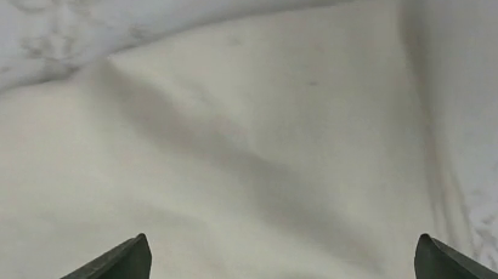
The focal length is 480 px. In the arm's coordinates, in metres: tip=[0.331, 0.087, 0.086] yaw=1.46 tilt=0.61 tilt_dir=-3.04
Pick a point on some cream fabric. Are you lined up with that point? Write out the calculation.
Cream fabric: at (258, 143)
Where the gripper would land if lowered straight down: (305, 186)
Error right in the picture ≈ -0.021 m
Error up in the picture ≈ 0.020 m
Picture right, in the arm's axes = (cos(yaw), sin(yaw)) = (cos(1.46), sin(1.46)) = (0.111, 0.994)
Picture up, in the arm's axes = (-sin(yaw), cos(yaw)) = (-0.994, 0.111)
Move = error right * picture right + error up * picture up = -0.021 * (0.111, 0.994) + 0.020 * (-0.994, 0.111) = (-0.022, -0.019) m
New position = tip + move = (0.331, 0.087) + (-0.022, -0.019) = (0.309, 0.068) m
Distance to move = sqrt((-0.022)^2 + (-0.019)^2) = 0.029 m
Lined up (within 0.02 m)? 0.029 >= 0.02, so no
